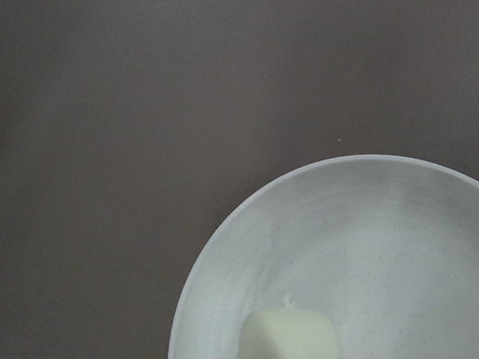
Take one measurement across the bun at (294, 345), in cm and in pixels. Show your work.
Actual size ≈ 5.5 cm
Edges: (239, 345), (340, 345)
Size in pixels = 340 - 239 = 101 px
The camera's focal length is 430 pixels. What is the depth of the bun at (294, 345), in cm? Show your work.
Distance = focal length × actual size / size in pixels = 430 × 5.5 / 101 = 23.4 cm
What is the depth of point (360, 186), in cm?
23.1
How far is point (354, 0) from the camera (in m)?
0.281
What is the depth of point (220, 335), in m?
0.231
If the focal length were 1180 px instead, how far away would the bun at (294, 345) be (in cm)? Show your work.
Distance = focal length × actual size / size in pixels = 1180 × 5.5 / 101 = 64.3 cm
